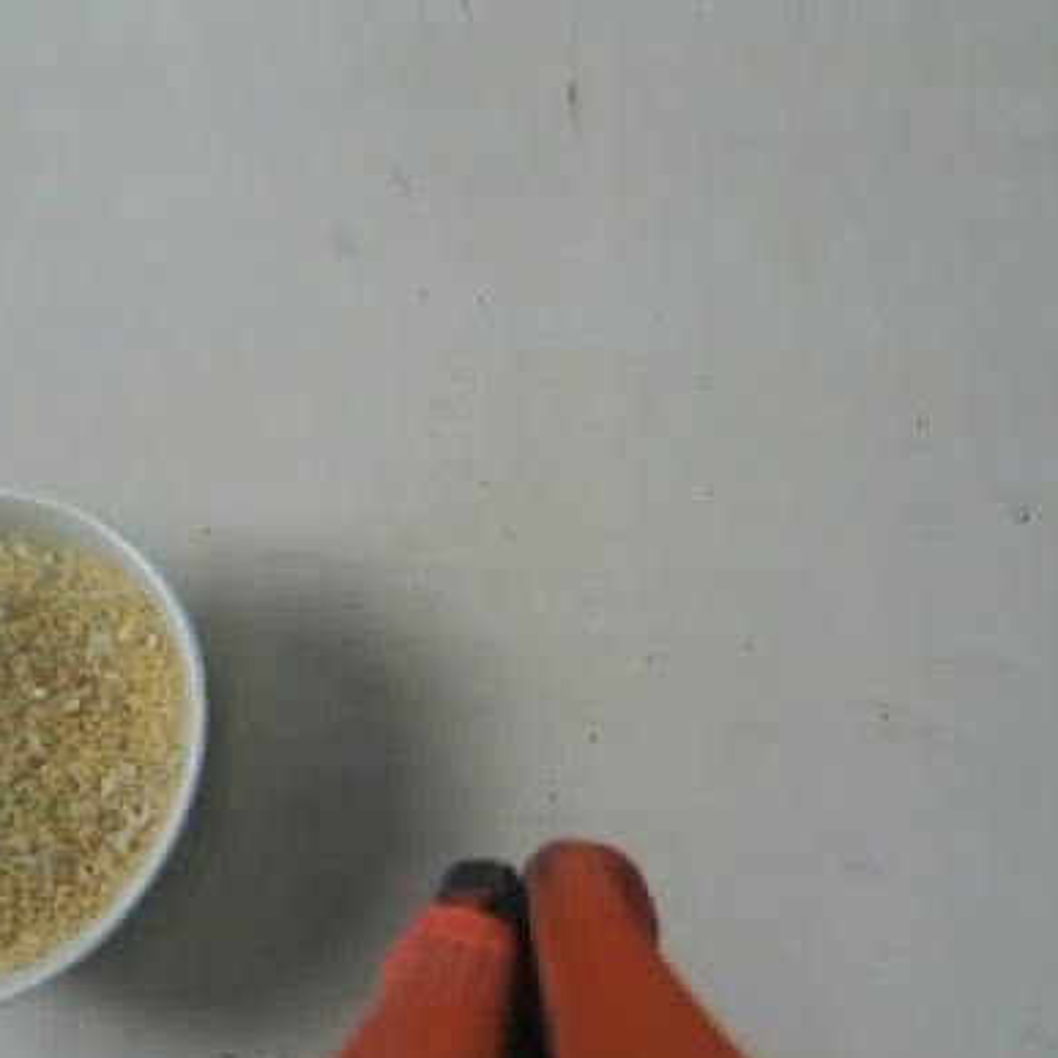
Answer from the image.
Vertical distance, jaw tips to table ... 224 mm
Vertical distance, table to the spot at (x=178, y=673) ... 40 mm
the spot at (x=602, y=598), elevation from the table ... 0 mm
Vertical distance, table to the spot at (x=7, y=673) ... 41 mm
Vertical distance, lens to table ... 348 mm
